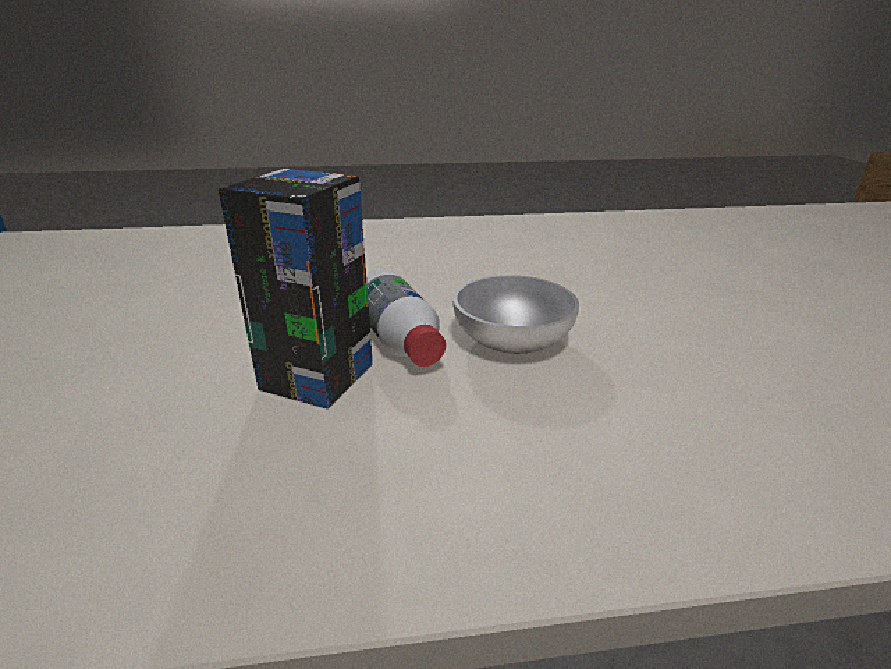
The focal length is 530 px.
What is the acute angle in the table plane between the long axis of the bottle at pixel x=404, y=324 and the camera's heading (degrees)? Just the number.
25
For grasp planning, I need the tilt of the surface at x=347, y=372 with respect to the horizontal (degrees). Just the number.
90
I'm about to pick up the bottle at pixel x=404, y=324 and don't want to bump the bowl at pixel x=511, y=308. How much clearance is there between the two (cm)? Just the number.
1.5
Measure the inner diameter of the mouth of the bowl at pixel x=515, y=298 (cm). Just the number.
9.8
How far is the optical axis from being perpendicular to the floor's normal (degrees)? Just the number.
29
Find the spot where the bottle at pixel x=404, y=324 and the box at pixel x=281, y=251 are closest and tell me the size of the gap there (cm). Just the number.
0.9
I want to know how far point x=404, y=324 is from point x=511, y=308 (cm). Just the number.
12.5
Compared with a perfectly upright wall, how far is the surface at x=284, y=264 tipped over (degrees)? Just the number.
0
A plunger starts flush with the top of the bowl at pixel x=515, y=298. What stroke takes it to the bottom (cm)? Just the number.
3.8
